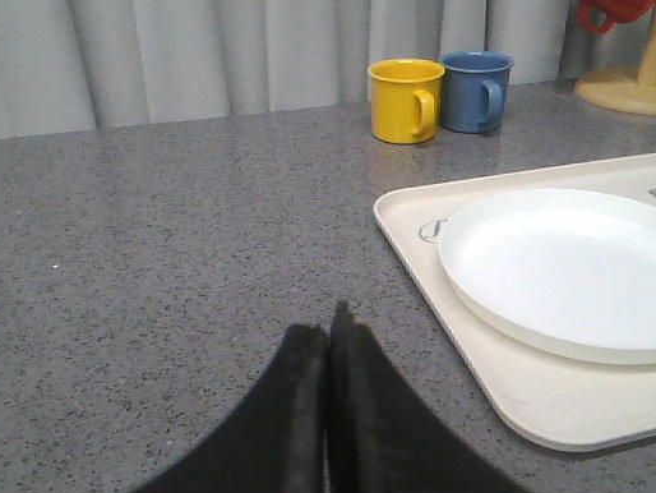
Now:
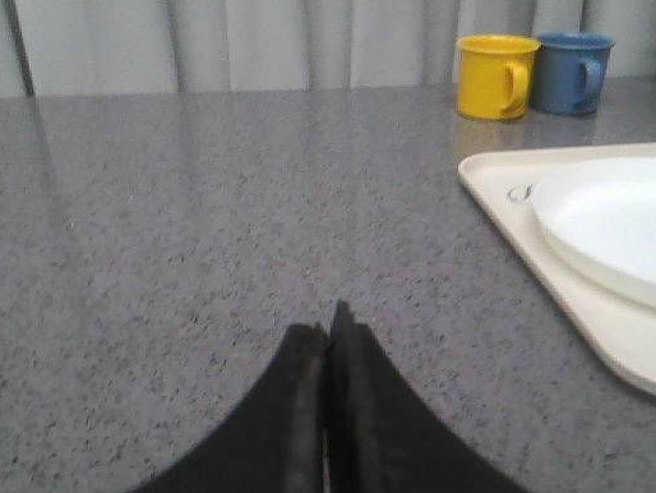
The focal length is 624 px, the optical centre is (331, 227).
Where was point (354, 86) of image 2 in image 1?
[273, 110]
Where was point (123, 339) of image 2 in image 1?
[60, 435]
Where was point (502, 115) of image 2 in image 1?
[414, 139]
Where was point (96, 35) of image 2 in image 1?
[5, 78]
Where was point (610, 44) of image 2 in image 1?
[509, 64]
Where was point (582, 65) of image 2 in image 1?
[484, 88]
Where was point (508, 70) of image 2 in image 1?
[417, 98]
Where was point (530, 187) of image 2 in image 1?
[438, 222]
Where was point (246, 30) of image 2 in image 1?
[161, 63]
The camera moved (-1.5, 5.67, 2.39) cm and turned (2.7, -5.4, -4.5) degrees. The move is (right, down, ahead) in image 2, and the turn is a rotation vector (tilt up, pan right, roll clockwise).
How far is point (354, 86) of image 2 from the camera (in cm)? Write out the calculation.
Same point in image 1: (273, 110)
Lens distortion: small
Corrected for the turn = (273, 110) rotated by (-2.7, 5.4, 4.5) degrees = (340, 139)
Parallax in y = 139 − 86 = 53 px
Pixels from centre = 139 − 227 = -88 px
Depth = (focal length × move down − pixels from centre × move ahead) ÷ parallax = (624 × 5.67 − (-88) × 2.39) ÷ 53 = (3538.08 − (-210.32)) ÷ 53 = 3748.4 ÷ 53 = 70.7 cm
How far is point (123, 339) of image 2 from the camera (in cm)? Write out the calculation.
Same point in image 1: (60, 435)
Lens distortion: small
Corrected for the turn = (60, 435) rotated by (-2.7, 5.4, 4.5) degrees = (108, 441)
Parallax in y = 441 − 339 = 102 px
Pixels from centre = 441 − 227 = 214 px
Depth = (focal length × move down − pixels from centre × move ahead) ÷ parallax = (624 × 5.67 − 214 × 2.39) ÷ 102 = (3538.08 − 511.46) ÷ 102 = 3026.62 ÷ 102 = 29.7 cm
